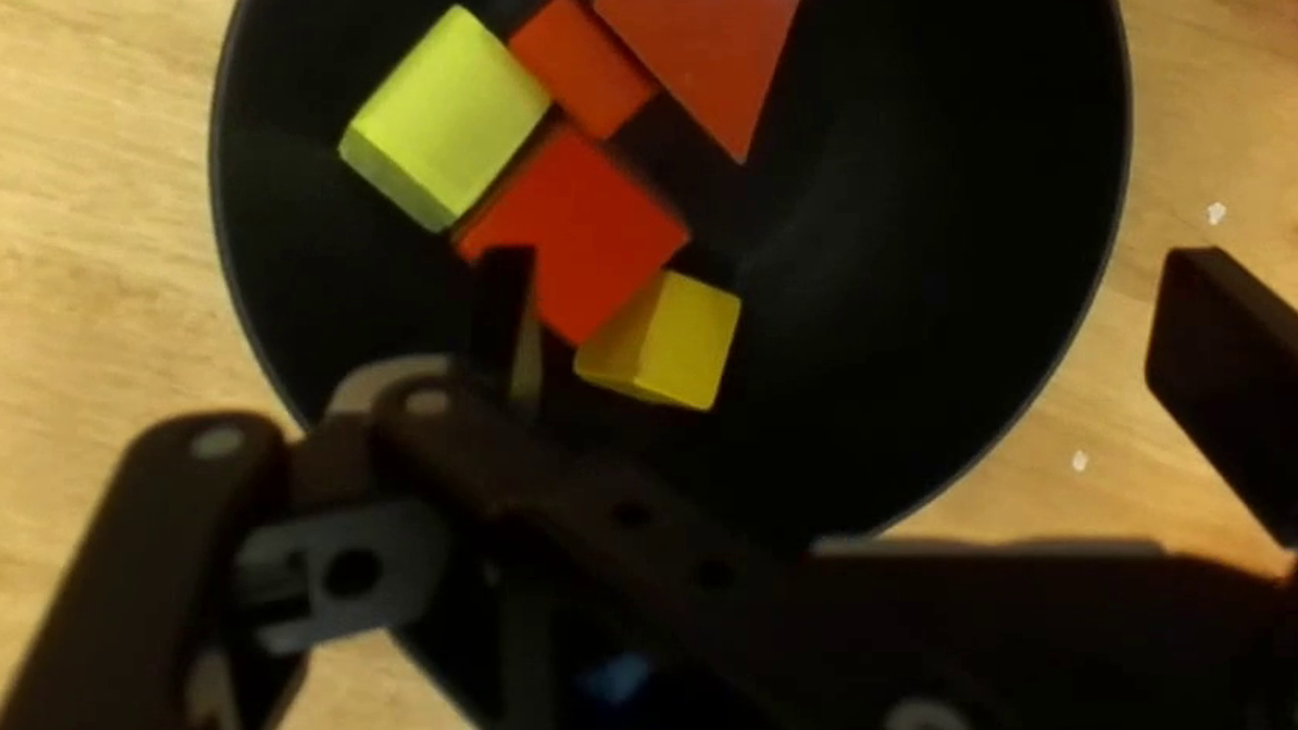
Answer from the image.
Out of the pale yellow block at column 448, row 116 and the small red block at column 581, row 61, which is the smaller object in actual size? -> the small red block
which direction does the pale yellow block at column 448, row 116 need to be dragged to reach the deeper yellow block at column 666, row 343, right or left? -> right
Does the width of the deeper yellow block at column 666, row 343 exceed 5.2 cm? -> nope
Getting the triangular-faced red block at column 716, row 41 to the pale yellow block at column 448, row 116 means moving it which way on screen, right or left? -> left
